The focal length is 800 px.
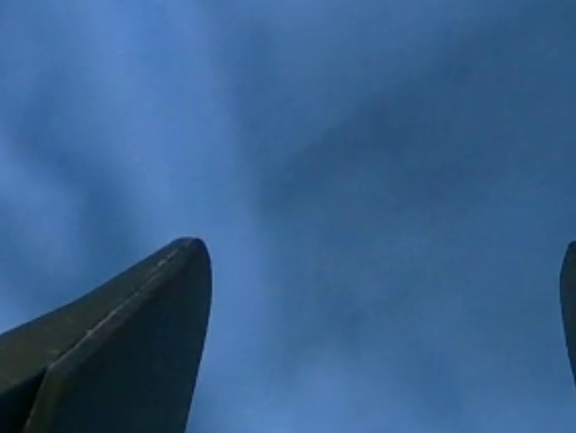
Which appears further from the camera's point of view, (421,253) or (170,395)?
(421,253)

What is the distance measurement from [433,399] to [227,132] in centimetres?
7.9

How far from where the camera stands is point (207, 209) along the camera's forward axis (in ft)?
0.605

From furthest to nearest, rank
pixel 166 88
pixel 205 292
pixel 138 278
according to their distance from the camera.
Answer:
pixel 166 88 > pixel 205 292 > pixel 138 278

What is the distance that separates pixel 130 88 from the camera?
0.178 m

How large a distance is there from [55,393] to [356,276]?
102mm

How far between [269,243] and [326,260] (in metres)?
0.013

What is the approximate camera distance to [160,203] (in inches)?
7.31

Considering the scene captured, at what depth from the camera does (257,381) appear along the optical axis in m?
0.196

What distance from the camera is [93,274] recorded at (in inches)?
7.63

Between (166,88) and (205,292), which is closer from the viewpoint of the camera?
(205,292)

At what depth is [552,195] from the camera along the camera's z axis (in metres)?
0.171

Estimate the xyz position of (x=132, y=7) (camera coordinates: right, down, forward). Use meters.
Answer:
(-0.033, -0.045, 0.173)

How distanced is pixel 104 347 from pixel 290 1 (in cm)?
9.1

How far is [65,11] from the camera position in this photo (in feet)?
0.574

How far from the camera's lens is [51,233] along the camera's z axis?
192mm

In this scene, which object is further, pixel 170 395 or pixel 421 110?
pixel 421 110

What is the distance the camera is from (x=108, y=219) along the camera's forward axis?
0.620 feet

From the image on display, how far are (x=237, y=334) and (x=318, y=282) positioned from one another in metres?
0.024

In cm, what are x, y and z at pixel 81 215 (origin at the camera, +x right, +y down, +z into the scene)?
(-4.7, -0.1, 19.0)

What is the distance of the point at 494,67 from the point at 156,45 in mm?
73

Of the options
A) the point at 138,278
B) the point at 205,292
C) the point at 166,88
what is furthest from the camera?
the point at 166,88

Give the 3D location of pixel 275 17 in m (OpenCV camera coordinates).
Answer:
(-0.002, -0.042, 0.168)
